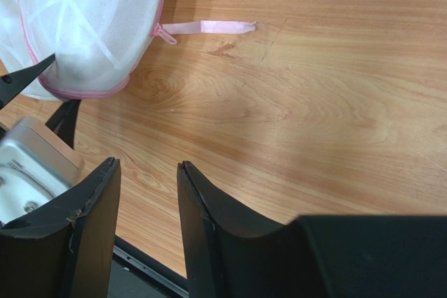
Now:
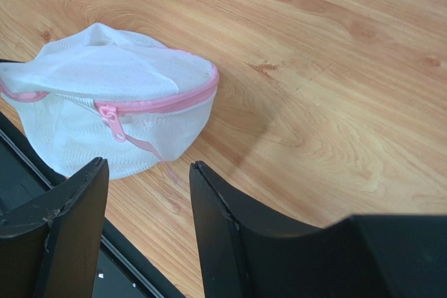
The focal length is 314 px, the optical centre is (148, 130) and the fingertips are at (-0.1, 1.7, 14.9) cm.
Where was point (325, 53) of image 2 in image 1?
[277, 9]
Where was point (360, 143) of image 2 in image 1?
[349, 91]
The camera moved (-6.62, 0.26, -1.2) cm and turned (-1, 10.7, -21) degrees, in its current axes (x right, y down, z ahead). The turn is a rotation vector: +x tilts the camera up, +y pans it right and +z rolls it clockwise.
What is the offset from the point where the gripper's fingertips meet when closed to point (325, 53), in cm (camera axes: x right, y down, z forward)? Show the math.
In image 1: (277, 9)
Lens distortion: small
With the camera's turn undone = (277, 9) rotated by (1, -10.7, 21) degrees = (247, 52)
Disparity in x = 247 − 325 = -78 px
Pixels from centre = 247 − 148 = 99 px
Depth = (focal length × move right − pixels from centre × move ahead) / disparity = (314 × (-6.62) − 99 × (-1.2)) / (-78) = (-2078.68 − (-118.8)) / (-78) = -1959.88 / (-78) = 25.1 cm
Right of the camera ≈ 14.3 cm
Down from the camera ≈ -6.2 cm
Offset = (right, down, depth) − fingertips = (14.3, -6.2, 25.1) − (-0.1, 1.7, 14.9) = (14.4, -7.9, 10.2) cm
Is that point where the fingertips would close? no
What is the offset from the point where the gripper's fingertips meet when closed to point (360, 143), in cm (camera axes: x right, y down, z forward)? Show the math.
In image 1: (349, 91)
Lens distortion: small
With the camera's turn undone = (349, 91) rotated by (1, -10.7, 21) degrees = (277, 147)
Disparity in x = 277 − 360 = -83 px
Pixels from centre = 277 − 148 = 129 px
Depth = (focal length × move right − pixels from centre × move ahead) / disparity = (314 × (-6.62) − 129 × (-1.2)) / (-83) = (-2078.68 − (-154.8)) / (-83) = -1923.88 / (-83) = 23.2 cm
Right of the camera ≈ 15.9 cm
Down from the camera ≈ 1.0 cm
Offset = (right, down, depth) − fingertips = (15.9, 1.0, 23.2) − (-0.1, 1.7, 14.9) = (16.0, -0.7, 8.3) cm
Is that point where the fingertips would close? no
